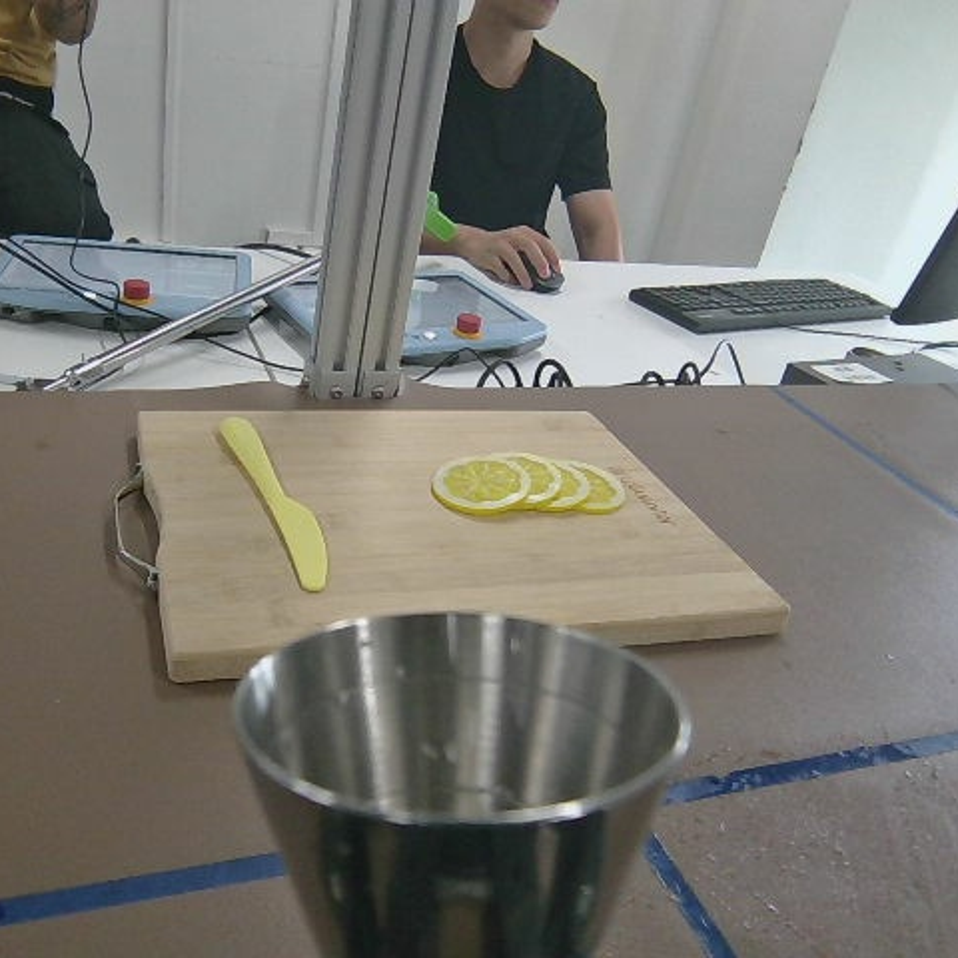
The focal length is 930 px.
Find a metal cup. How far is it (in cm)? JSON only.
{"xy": [458, 769], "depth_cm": 14.2}
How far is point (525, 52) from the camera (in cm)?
161.9
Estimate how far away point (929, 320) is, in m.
0.970
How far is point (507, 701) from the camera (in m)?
0.142
